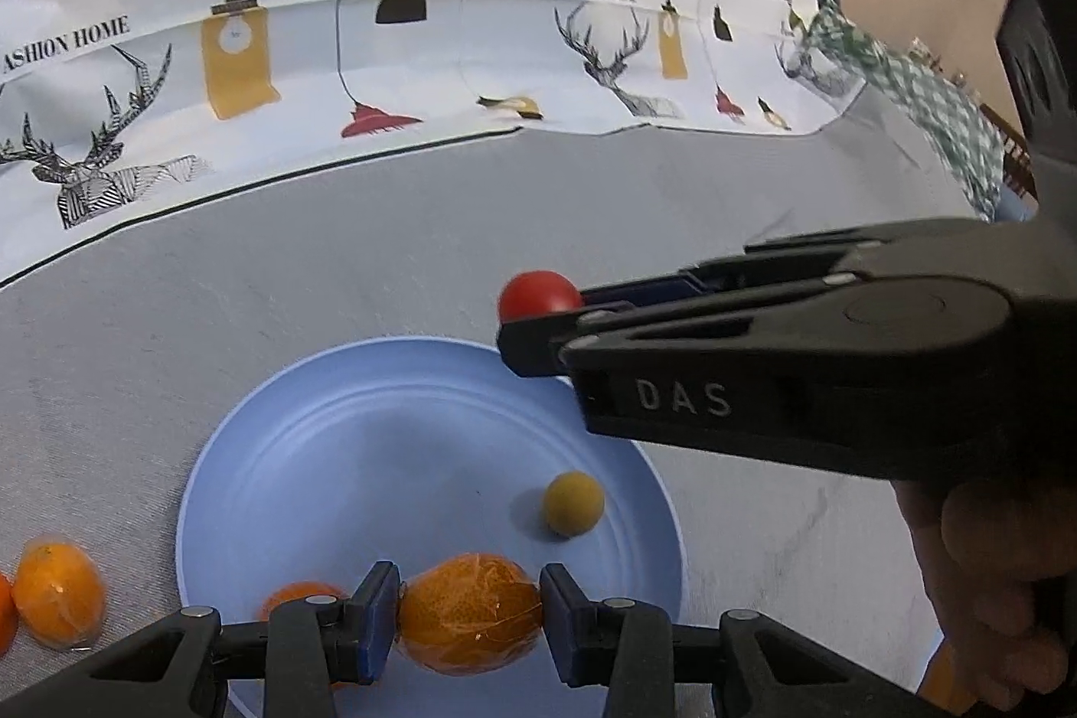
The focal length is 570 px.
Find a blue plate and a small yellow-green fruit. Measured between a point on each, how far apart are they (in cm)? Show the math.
Blue plate: at (351, 448), depth ≈ 24.7 cm
Small yellow-green fruit: at (573, 503), depth ≈ 23.1 cm
Gap across the image ≈ 9.8 cm
Depth gap = 24.7 - 23.1 = 1.6 cm
Distance = sqrt(gap across the image^2 + depth gap^2) = sqrt(9.8^2 + 1.6^2) = 9.9 cm
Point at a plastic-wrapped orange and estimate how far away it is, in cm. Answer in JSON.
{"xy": [470, 624], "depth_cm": 12.8}
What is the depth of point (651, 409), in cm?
9.8
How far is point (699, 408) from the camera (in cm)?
8.9
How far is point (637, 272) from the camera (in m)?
0.383
